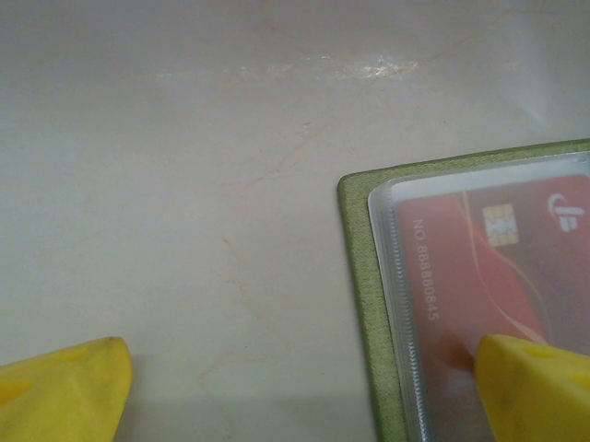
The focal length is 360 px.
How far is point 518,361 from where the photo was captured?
2.97 inches

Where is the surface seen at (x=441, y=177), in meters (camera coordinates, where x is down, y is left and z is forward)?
(-0.012, -0.040, 0.100)

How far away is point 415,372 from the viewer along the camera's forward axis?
0.321ft

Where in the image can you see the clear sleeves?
(415, 305)

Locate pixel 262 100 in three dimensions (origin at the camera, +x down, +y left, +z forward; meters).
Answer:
(-0.036, 0.010, 0.110)

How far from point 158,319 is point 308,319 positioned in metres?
0.043

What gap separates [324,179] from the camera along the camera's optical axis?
10.9cm

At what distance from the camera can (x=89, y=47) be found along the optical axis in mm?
110

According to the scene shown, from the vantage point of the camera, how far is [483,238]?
0.320 ft

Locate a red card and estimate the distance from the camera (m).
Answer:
(470, 277), 0.097 m

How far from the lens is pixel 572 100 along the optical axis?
114mm

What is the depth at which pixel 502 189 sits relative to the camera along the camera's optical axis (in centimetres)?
9.9

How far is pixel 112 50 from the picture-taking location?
0.110m

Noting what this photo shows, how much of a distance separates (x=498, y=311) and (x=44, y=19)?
0.158 metres

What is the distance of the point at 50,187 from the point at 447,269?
116 mm

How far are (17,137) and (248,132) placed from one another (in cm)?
6.9
